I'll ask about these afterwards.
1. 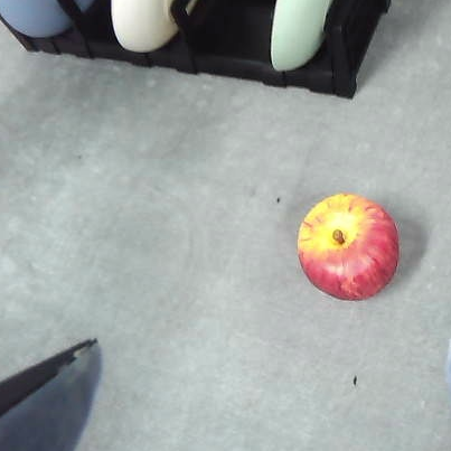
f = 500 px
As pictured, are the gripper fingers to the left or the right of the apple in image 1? Left.
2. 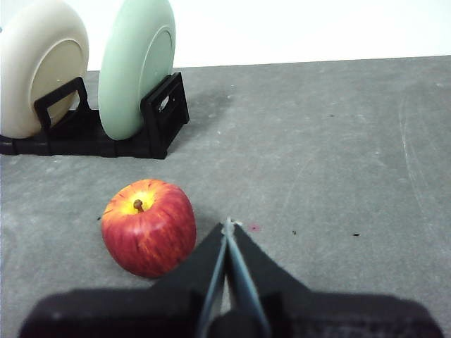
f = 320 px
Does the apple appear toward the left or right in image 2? Left.
